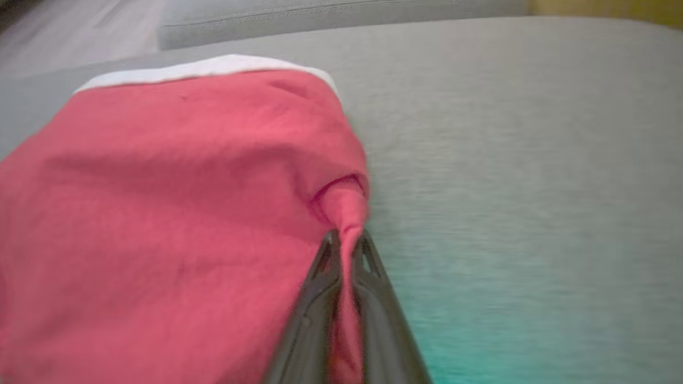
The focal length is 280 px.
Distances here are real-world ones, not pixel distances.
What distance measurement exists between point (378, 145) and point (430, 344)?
0.342 ft

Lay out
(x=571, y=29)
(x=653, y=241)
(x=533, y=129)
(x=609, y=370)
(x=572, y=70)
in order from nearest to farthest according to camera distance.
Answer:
(x=609, y=370), (x=653, y=241), (x=533, y=129), (x=572, y=70), (x=571, y=29)

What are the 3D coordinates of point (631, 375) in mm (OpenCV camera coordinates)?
(102, 64, 86)

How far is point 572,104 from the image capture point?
0.167 metres

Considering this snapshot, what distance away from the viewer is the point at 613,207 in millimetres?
123

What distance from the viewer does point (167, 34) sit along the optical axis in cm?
43.0

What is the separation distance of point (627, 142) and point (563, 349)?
0.403 feet

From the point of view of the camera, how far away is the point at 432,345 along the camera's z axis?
0.100m

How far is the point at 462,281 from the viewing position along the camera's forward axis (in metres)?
0.111

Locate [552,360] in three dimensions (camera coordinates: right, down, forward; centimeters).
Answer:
(7.5, 6.0, 9.2)

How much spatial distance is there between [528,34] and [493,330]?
0.777ft

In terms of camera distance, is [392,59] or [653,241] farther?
[392,59]

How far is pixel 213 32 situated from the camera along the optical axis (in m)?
0.408

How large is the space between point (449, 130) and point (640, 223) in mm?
98

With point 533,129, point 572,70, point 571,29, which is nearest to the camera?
point 533,129

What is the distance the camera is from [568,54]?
0.203 metres

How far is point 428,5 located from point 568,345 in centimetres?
40.1

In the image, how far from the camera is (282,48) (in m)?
0.259

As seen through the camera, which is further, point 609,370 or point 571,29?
point 571,29

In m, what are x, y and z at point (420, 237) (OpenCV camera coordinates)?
(0.036, 0.021, 0.125)

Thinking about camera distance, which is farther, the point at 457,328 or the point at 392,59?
the point at 392,59

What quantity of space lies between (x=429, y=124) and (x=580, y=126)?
83 mm

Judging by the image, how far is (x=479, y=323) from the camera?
102 millimetres
